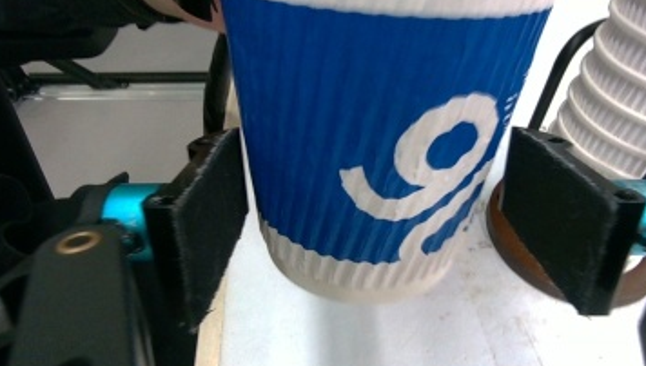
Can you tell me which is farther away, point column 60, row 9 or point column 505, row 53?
Point column 60, row 9

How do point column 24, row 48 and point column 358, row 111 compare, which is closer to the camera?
Point column 358, row 111

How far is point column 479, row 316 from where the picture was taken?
Approx. 21.7 centimeters

